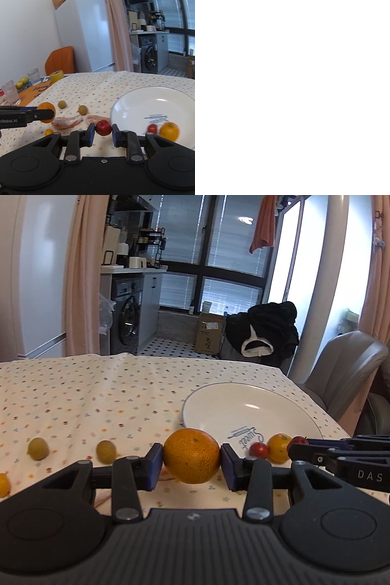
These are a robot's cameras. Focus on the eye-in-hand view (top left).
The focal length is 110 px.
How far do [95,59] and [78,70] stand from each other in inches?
9.96

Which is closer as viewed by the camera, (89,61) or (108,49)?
(89,61)

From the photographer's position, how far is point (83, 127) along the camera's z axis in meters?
0.259

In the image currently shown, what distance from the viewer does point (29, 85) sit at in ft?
2.330

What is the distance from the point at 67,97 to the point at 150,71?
5.676ft

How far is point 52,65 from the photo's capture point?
124.1cm

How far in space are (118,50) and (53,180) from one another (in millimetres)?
1274

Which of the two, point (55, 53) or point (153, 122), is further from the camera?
point (55, 53)

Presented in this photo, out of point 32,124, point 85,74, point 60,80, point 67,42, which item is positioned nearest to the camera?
point 32,124

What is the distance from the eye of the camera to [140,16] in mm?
1880

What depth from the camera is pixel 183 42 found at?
1712 millimetres

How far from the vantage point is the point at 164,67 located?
213.2 cm

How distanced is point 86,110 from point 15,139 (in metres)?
0.248

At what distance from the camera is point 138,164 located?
1.95 inches

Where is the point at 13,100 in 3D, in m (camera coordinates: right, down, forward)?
(-0.427, 0.011, 0.449)

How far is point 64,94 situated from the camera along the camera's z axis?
0.430m

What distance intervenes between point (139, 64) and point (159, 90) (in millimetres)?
1371

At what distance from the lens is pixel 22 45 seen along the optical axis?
3.220 ft

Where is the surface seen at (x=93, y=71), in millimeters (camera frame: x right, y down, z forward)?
(-37, -260, 1079)

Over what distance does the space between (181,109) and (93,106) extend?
0.239m

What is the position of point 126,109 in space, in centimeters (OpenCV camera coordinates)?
(6.6, 2.8, 25.4)

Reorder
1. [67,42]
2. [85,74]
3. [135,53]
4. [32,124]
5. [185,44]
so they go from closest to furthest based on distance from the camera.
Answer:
[32,124] → [85,74] → [67,42] → [135,53] → [185,44]

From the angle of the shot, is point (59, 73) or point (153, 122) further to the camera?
point (59, 73)
